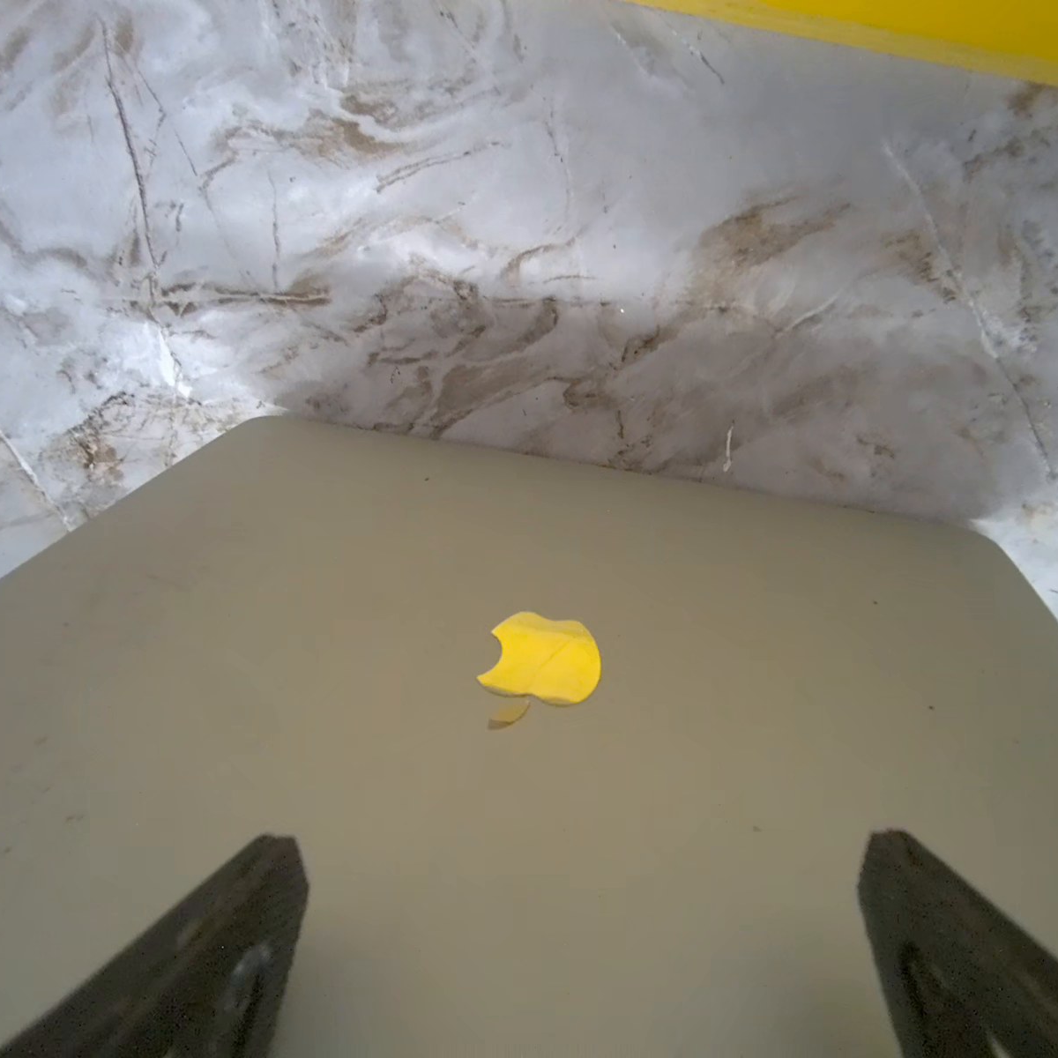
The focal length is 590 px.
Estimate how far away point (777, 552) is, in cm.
20.4
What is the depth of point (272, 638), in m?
0.144
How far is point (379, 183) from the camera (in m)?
0.244
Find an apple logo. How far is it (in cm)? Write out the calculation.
Location: (543, 659)
Endpoints: (478, 681), (595, 642)
Span in the image = sqrt((595 - 478)^2 + (681 - 642)^2) = 123 px
Real span: about 3.1 cm
Depth = focal length * real span / span in the image = 590 * 3.1 / 123 = 14.9 cm
